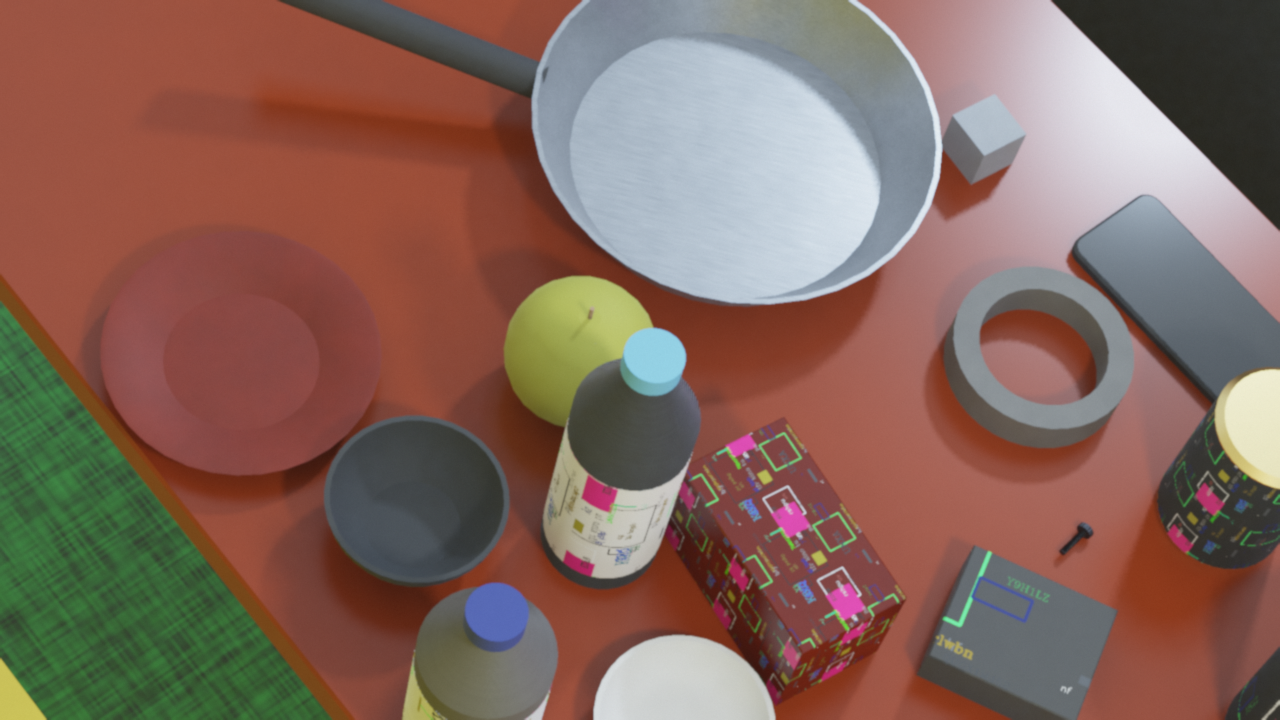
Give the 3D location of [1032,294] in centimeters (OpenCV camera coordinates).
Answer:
(22.7, -3.8, 159.7)

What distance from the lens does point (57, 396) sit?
2.516 m

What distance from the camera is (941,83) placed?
1.682 metres

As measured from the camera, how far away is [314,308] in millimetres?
1535

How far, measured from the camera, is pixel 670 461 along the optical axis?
1.366 meters

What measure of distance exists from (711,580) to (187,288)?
13.13 inches

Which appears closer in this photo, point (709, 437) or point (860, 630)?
point (860, 630)

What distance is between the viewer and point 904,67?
163.3 cm

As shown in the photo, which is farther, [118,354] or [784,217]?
[784,217]

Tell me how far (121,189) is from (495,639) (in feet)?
1.380

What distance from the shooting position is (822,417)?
5.110ft

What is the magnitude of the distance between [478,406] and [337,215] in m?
0.144

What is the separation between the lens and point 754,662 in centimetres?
146.9

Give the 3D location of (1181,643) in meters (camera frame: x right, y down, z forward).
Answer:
(0.299, 0.156, 1.522)

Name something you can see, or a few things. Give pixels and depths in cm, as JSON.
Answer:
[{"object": "pan", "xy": [714, 134], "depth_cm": 163.5}, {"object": "bolt", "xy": [1082, 533], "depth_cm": 153.8}]

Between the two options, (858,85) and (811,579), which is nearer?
(811,579)

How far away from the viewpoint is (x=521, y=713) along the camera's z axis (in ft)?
4.365

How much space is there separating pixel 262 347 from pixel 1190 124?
744 millimetres
